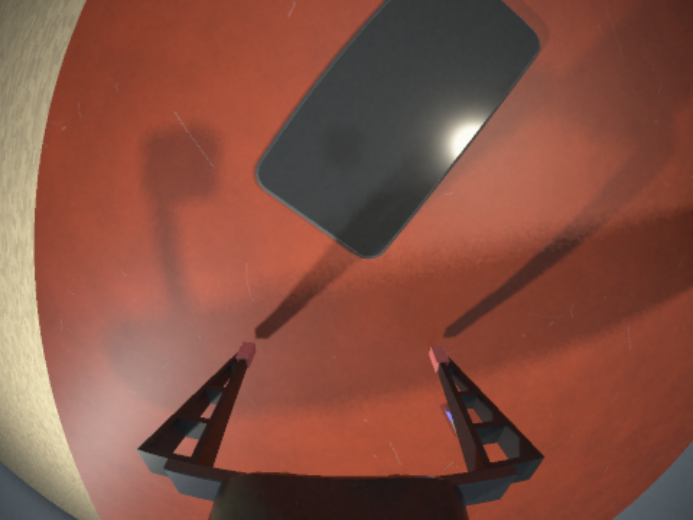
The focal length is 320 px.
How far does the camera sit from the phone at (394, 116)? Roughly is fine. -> approximately 0.14 m
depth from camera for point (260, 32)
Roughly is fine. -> approximately 0.13 m
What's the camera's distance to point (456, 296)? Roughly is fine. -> approximately 0.18 m
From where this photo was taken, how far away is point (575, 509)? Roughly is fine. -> approximately 0.31 m
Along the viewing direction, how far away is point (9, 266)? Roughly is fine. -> approximately 0.91 m
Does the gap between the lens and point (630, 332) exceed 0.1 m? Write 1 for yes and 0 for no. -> 1
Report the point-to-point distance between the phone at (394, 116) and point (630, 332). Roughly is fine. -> approximately 0.26 m
